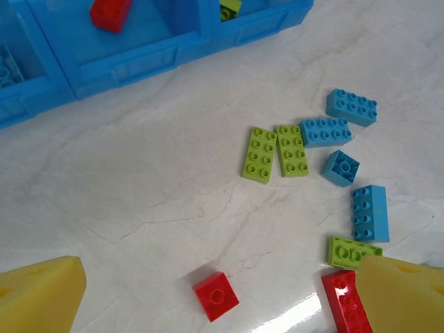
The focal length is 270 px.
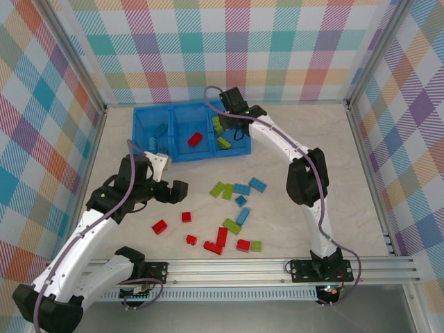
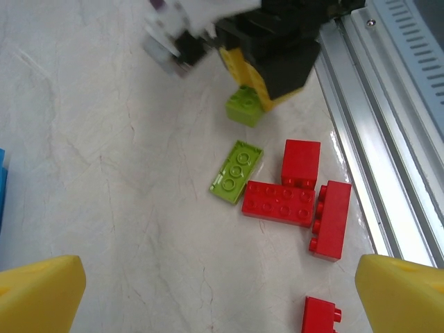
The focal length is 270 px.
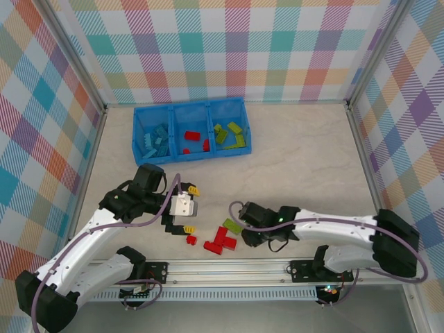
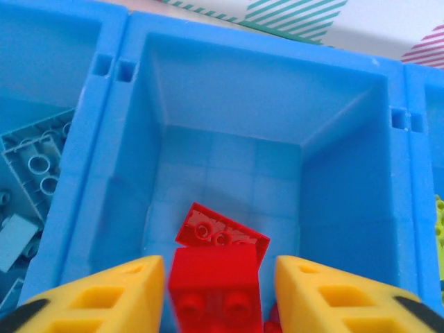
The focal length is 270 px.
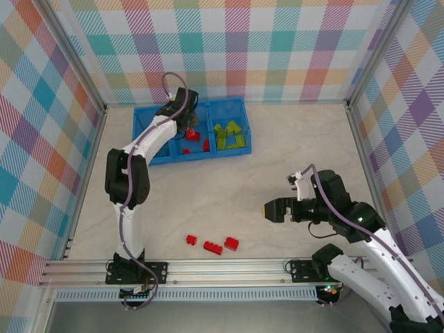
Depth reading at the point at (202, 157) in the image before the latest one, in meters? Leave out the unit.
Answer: 0.237
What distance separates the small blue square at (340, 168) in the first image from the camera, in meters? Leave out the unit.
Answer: 0.321
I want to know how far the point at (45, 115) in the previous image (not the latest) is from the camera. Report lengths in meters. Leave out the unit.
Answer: 0.227
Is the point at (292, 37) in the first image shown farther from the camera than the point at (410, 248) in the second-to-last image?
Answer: Yes.
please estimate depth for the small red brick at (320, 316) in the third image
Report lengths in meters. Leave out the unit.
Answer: 0.199
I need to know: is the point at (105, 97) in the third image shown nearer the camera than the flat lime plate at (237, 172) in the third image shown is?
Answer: No.
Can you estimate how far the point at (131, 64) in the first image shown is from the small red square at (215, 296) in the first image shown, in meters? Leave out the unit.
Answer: 0.238
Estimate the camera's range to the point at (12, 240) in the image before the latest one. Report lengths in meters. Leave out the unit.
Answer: 0.175
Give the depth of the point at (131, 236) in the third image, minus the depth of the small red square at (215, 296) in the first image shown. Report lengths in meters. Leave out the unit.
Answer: 0.042
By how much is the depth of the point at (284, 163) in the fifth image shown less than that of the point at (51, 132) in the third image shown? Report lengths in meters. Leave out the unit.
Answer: 0.139
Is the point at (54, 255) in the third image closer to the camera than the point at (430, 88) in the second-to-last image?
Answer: No.
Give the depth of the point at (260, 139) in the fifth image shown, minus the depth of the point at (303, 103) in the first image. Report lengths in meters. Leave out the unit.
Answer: -0.120
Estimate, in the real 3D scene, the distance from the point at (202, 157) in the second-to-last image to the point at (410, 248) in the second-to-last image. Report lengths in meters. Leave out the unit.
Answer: 0.159
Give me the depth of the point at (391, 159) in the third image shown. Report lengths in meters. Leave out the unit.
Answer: 0.262
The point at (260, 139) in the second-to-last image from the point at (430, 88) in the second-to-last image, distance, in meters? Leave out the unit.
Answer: 0.125
